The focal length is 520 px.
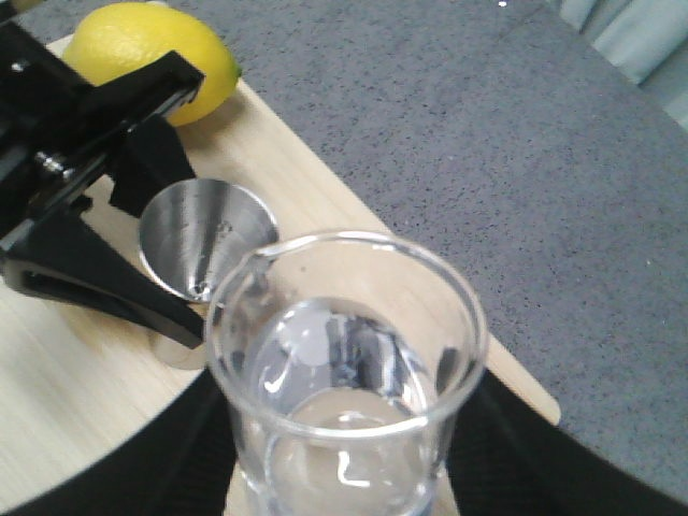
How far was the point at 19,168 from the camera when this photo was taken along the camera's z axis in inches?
6.85

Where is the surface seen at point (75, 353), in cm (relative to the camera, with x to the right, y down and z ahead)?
(-13.1, 5.1, 25.5)

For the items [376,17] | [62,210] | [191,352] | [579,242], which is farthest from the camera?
[376,17]

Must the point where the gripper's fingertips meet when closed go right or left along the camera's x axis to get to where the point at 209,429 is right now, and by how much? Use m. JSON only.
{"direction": "left", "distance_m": 0.023}

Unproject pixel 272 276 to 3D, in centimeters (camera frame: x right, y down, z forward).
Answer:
(-1.6, 0.7, 11.4)

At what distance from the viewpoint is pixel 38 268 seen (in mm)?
172

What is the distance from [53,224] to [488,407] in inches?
5.96

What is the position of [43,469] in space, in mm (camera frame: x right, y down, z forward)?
(-133, 97, 232)

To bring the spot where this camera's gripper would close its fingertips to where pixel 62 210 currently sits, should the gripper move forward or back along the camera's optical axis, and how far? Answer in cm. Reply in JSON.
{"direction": "forward", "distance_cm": 5.9}

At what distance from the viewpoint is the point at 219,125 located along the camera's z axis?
1.085 ft

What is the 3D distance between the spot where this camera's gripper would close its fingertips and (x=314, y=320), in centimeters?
1.8

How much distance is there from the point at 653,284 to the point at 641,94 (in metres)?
0.202

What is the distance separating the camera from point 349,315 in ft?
0.406

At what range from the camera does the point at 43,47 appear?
0.612ft

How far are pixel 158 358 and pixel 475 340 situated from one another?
7.98 inches

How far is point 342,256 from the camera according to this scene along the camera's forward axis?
116mm

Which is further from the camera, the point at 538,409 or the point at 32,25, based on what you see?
the point at 32,25

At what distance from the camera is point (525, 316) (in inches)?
14.29

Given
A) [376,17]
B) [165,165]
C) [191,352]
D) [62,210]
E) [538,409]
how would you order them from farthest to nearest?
1. [376,17]
2. [538,409]
3. [191,352]
4. [165,165]
5. [62,210]

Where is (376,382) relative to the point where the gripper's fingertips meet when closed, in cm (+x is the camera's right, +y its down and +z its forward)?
(0.6, 0.2, 1.3)

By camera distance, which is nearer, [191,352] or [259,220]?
[259,220]

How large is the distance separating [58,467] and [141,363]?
54 mm

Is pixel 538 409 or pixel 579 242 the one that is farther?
pixel 579 242

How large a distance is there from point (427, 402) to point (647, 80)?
518mm

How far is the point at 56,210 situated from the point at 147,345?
0.110 metres

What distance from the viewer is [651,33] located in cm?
47.7

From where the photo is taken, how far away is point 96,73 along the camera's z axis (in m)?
0.258
